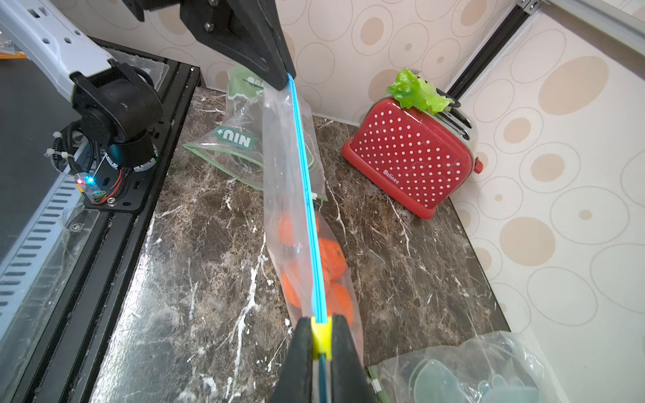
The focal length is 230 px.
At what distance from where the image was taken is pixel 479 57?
2.058ft

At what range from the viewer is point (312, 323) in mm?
86

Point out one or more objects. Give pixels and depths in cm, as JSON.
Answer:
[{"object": "yellow slider", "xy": [320, 334], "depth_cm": 8.3}]

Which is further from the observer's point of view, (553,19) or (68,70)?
(553,19)

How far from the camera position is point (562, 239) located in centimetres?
46.1

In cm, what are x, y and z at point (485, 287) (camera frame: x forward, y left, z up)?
(53.0, -38.4, -19.3)

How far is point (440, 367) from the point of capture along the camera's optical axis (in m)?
0.385

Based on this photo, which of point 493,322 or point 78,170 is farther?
point 493,322

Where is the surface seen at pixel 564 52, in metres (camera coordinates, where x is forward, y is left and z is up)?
(0.479, -0.518, 0.294)

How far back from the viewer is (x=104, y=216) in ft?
1.109

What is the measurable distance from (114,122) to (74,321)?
0.765ft

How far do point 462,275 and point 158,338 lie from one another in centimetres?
58.7

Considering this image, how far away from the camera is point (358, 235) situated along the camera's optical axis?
1.582ft

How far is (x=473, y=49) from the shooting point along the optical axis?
2.058 ft

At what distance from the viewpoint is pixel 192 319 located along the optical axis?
31.0 centimetres

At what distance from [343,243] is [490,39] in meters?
0.643

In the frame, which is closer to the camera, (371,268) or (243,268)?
(243,268)

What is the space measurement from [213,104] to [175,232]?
316 mm
